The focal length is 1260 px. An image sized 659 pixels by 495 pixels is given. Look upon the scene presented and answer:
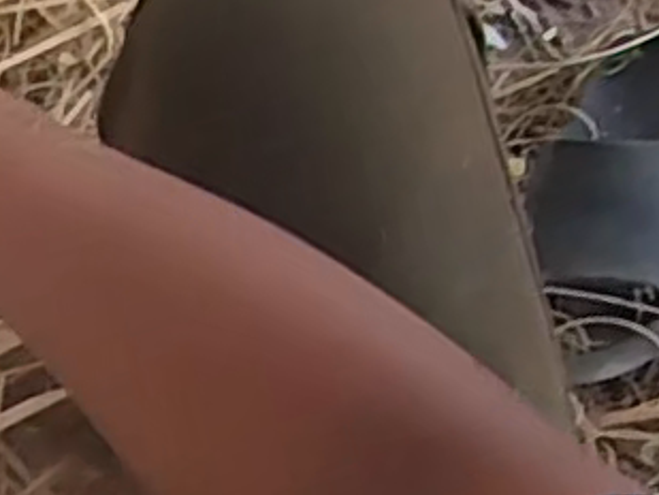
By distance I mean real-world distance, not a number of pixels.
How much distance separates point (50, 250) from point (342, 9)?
11.6 cm

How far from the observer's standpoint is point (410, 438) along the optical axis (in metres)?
0.296

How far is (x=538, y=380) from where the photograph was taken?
1.316 feet

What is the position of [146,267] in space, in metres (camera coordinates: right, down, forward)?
(-0.046, 0.005, 0.315)

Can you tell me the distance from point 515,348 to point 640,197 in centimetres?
42.5

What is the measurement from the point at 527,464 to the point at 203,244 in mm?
96

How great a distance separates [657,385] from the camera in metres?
0.805

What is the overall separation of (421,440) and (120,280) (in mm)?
86

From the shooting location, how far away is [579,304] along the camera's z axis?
0.785m

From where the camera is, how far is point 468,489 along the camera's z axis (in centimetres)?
28.9

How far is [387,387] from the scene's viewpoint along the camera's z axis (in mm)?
304

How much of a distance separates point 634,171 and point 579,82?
0.374 ft

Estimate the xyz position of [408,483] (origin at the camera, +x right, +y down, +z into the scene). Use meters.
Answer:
(0.018, 0.055, 0.294)

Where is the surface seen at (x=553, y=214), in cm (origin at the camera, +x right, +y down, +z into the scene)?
(13.8, -2.0, 78.7)

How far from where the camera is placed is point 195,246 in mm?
318

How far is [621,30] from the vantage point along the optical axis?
91.2 cm

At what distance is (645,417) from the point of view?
80.2 centimetres

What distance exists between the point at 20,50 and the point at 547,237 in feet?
1.386
